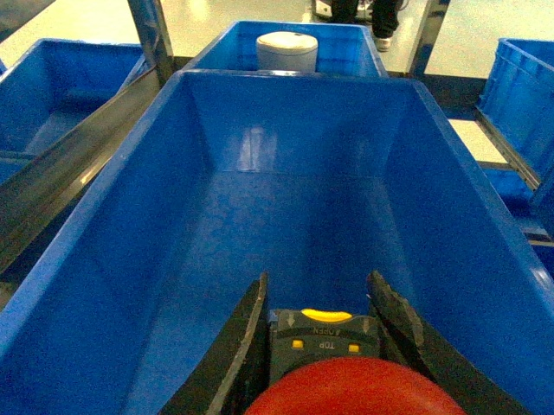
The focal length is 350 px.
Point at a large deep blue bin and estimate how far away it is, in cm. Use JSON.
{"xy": [113, 199], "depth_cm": 30.8}
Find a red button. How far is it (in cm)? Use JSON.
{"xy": [355, 387], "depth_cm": 5.7}
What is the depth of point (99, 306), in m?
0.289
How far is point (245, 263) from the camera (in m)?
0.464
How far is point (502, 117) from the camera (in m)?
0.808
